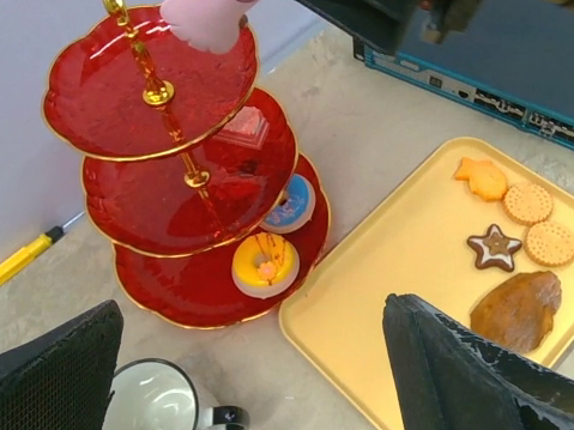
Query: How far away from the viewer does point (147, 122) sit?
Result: About 36.9 centimeters.
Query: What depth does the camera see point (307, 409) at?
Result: Its depth is about 47.1 centimeters.
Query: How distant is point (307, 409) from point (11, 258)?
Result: Around 38.6 centimeters, point to point.
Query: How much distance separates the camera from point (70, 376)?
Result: Around 11.0 centimeters.
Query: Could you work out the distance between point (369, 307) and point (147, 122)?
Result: Around 27.6 centimeters, point to point.
